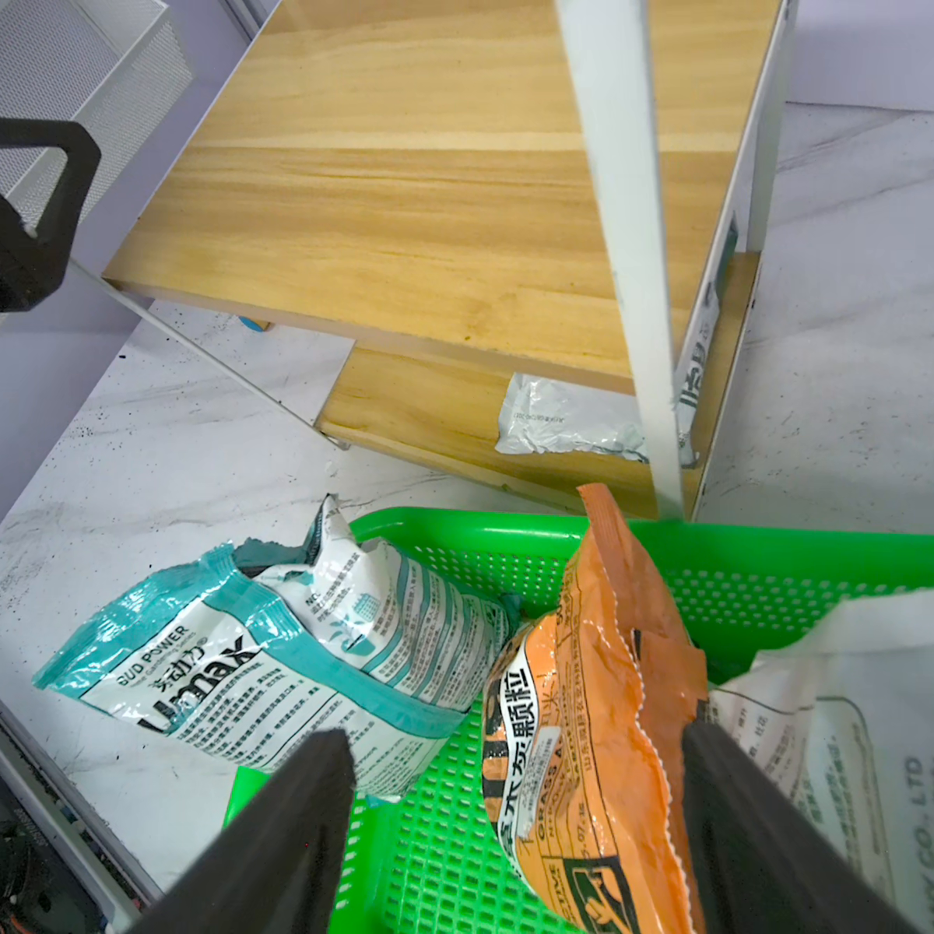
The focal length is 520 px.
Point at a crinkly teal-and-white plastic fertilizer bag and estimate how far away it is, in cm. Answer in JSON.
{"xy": [260, 647], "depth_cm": 20.1}
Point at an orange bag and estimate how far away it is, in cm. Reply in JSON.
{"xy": [597, 689], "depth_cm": 18.0}
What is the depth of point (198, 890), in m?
0.062
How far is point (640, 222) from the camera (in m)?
0.117
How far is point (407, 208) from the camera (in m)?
0.213
